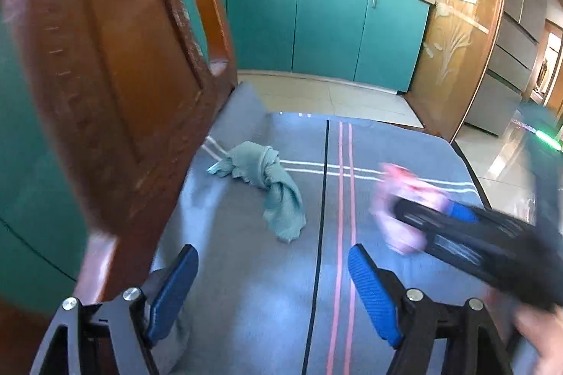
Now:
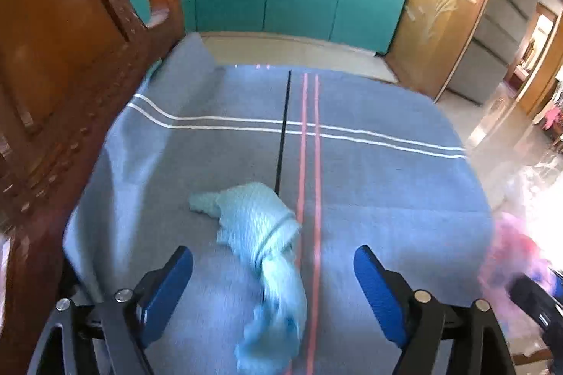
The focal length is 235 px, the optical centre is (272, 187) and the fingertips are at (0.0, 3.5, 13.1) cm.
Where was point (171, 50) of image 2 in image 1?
[229, 96]
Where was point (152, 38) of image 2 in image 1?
[217, 86]
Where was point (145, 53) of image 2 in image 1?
[213, 100]
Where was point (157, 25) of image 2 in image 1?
[220, 73]
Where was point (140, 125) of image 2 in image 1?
[205, 161]
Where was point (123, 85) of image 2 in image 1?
[199, 127]
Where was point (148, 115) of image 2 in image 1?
[212, 153]
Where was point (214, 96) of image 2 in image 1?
[266, 140]
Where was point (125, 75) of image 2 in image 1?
[200, 119]
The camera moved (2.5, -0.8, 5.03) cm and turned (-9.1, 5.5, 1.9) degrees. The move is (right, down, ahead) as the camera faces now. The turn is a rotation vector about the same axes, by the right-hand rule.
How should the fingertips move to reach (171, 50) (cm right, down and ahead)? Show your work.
Same point in image 1: (229, 96)
Lens distortion: too large to triangulate
Depth ≈ 22.6 cm
Right of the camera ≈ -11.9 cm
Down from the camera ≈ -16.2 cm
Offset = (right, down, depth) - fingertips = (-11.9, -16.2, 22.6) - (0.0, 3.5, 13.1) = (-11.9, -19.7, 9.5) cm
If I closed now, would that point be between the fingertips? no
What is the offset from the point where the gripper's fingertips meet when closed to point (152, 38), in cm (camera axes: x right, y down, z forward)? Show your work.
Same point in image 1: (217, 86)
Lens distortion: too large to triangulate
Depth ≈ 18.8 cm
Right of the camera ≈ -12.7 cm
Down from the camera ≈ -15.7 cm
Offset = (right, down, depth) - fingertips = (-12.7, -15.7, 18.8) - (0.0, 3.5, 13.1) = (-12.7, -19.2, 5.7) cm
If I closed now, would that point be between the fingertips? no
